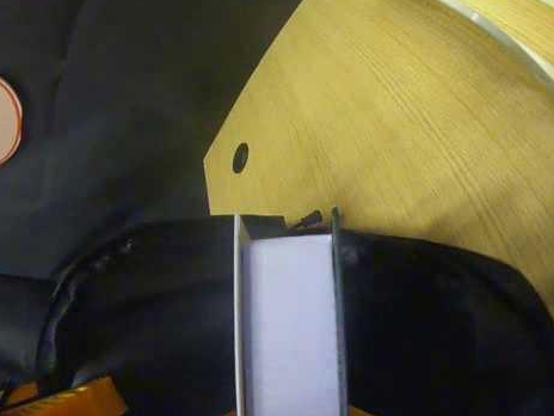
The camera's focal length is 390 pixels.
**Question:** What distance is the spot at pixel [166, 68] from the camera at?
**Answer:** 57.2 cm

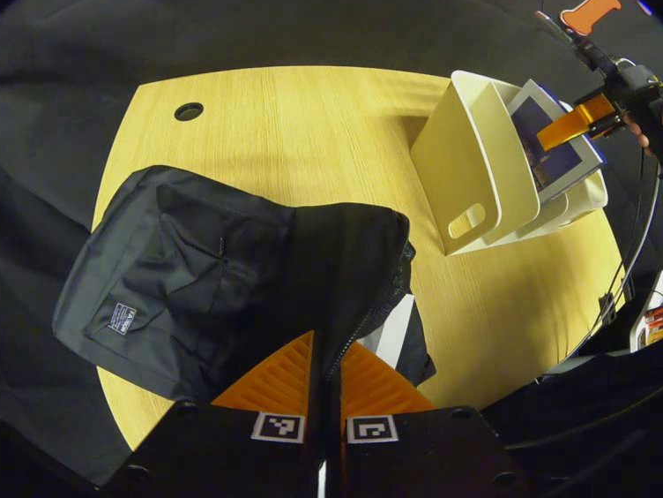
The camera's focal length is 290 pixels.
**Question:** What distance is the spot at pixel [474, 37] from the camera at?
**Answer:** 42.4 cm

